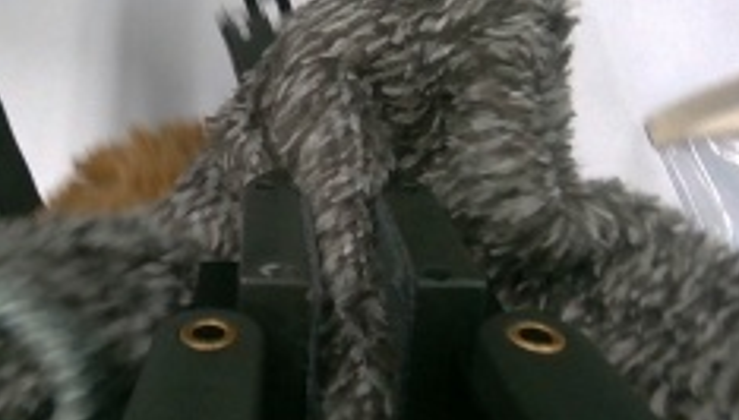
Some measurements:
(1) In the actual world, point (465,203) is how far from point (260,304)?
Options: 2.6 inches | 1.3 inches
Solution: 1.3 inches
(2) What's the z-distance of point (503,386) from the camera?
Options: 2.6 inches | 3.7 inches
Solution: 2.6 inches
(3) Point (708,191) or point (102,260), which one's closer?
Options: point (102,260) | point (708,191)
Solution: point (102,260)
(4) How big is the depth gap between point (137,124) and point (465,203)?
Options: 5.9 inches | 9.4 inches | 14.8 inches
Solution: 5.9 inches
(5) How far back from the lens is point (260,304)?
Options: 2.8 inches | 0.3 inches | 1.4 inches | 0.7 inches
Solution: 2.8 inches
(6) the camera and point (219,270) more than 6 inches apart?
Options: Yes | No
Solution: No
